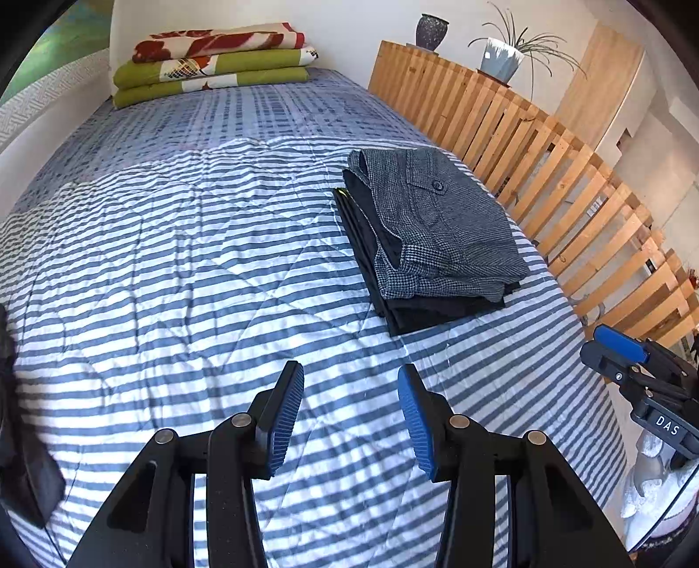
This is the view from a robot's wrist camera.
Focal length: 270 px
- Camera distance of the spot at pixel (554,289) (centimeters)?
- about 40.0 cm
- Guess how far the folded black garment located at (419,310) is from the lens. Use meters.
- about 0.263 m
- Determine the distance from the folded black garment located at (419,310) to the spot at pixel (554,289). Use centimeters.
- about 34.2 cm
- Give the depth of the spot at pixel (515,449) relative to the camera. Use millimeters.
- about 61 mm
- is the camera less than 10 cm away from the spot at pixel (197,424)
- nope
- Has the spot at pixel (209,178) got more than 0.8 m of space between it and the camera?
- nope
